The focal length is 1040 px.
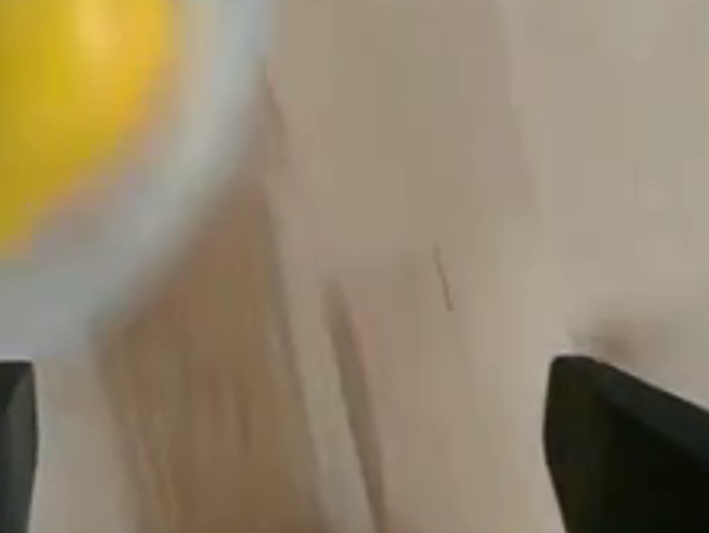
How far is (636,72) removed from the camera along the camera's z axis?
20.5cm

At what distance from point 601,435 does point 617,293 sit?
116mm

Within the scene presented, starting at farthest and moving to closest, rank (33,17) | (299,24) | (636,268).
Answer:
(636,268) → (299,24) → (33,17)

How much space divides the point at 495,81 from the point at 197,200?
0.060 m

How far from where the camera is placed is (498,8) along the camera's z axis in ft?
0.642

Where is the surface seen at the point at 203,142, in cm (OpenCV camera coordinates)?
(-2.7, -2.2, 18.4)

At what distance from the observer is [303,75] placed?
0.188 meters

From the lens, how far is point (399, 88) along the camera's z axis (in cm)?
19.3

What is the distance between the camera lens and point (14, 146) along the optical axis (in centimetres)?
14.0

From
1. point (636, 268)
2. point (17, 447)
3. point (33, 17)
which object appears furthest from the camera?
point (636, 268)

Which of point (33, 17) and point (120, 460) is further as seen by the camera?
point (120, 460)

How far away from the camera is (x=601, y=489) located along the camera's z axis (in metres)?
0.098

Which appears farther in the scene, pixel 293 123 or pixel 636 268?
pixel 636 268

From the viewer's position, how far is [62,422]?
0.600 ft

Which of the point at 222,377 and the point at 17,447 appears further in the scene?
the point at 222,377

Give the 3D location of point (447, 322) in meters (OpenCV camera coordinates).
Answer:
(0.017, 0.010, 0.200)

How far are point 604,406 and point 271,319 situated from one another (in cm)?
10.2

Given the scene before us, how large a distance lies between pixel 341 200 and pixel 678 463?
0.113 meters

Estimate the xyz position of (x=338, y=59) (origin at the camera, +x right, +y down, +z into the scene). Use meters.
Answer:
(-0.003, -0.037, 0.189)

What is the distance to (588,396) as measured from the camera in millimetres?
99

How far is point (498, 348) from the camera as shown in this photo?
20.4cm

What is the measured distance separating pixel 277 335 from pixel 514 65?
66mm
